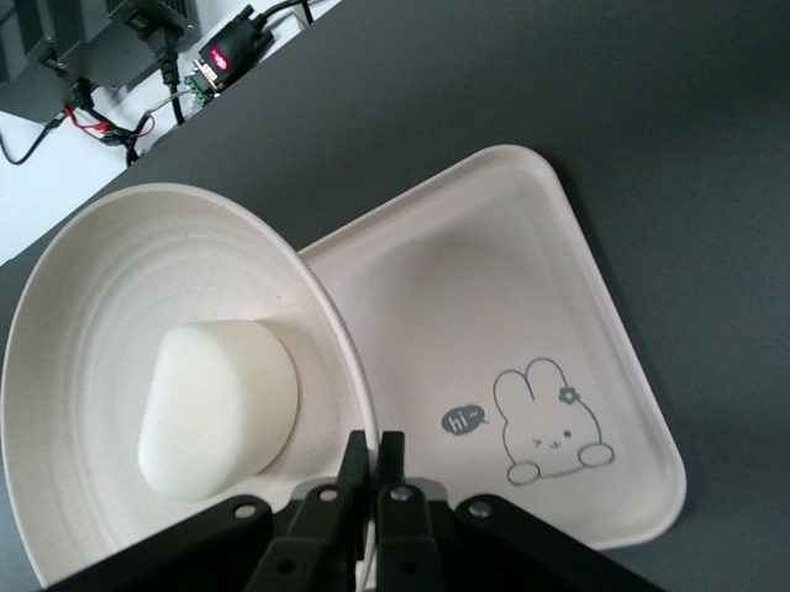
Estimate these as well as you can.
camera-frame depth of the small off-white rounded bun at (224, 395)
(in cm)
Depth: 17.1 centimeters.
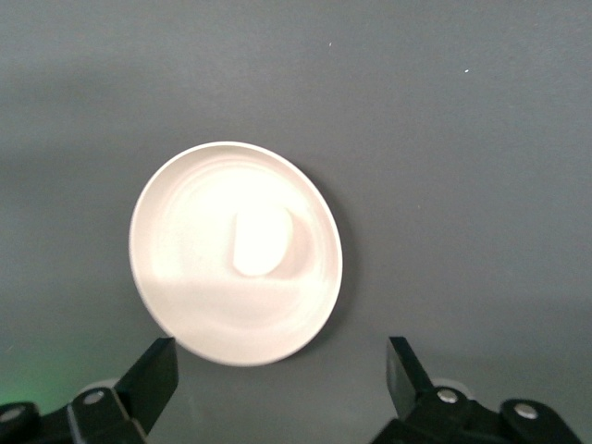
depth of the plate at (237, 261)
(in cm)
Depth: 28.8 centimeters.
